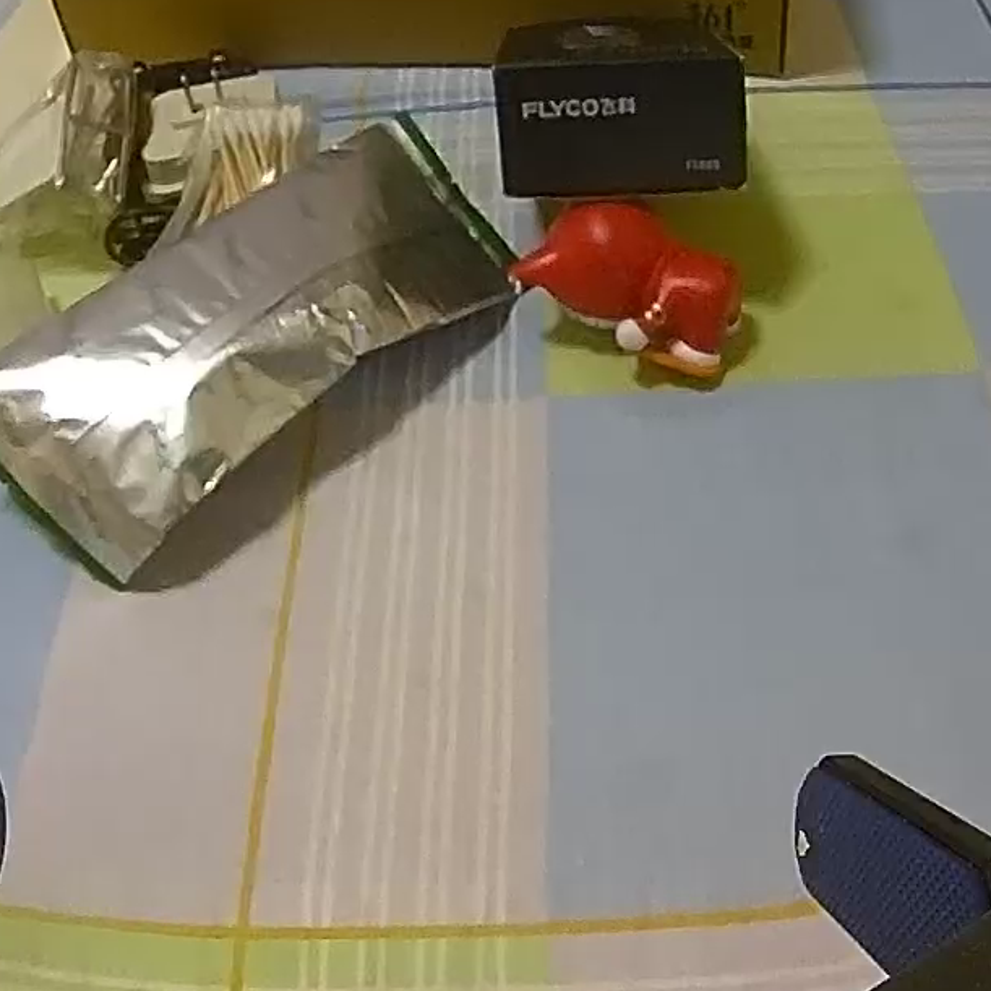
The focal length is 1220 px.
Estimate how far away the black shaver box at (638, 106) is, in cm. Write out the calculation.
True size ≈ 7.6 cm
Edges: (496, 111), (743, 103)
Size in pixels = √((743 − 496)² + (111 − 103)²) = 247 px
Depth = focal length × true size ÷ size in pixels = 1220 × 7.6 ÷ 247 = 37.5 cm
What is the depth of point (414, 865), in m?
0.285
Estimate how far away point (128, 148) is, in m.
0.452
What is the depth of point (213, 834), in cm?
29.7
